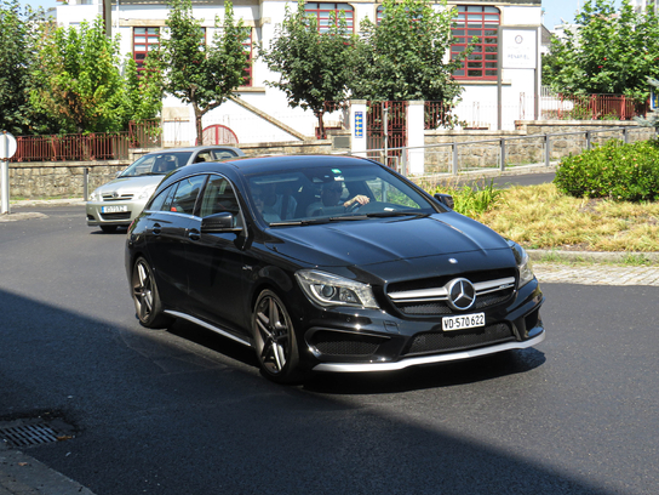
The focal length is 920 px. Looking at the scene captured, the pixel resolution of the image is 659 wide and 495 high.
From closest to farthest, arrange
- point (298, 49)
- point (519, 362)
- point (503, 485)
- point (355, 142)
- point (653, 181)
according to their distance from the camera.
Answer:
1. point (503, 485)
2. point (519, 362)
3. point (653, 181)
4. point (355, 142)
5. point (298, 49)

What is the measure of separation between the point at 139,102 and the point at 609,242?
29956 mm

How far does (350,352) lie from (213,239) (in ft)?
6.00

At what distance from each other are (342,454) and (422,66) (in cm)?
3154

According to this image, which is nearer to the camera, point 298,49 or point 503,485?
point 503,485

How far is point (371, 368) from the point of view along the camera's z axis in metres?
5.77

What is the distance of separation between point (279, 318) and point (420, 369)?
1.16 m

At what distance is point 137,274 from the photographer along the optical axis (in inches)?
349

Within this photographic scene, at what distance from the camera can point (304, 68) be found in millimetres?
37229

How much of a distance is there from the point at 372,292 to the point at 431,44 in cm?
3133

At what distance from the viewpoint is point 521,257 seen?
21.3ft

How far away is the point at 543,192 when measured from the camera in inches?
667

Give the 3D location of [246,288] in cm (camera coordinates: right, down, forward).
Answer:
(-59, 29, 661)

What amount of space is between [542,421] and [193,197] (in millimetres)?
3848

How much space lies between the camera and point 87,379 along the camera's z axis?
6.72 meters

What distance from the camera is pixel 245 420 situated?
5.53 metres

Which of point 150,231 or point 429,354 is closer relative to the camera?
point 429,354

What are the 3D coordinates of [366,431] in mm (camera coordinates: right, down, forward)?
(209, 1036, 5226)

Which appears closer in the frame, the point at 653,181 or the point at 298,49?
the point at 653,181

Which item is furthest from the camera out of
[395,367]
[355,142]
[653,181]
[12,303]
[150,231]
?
[355,142]

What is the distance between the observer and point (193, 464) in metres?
4.77

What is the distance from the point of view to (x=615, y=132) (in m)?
34.0

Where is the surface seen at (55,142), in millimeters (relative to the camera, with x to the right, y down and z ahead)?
(-10233, -3909, 34617)
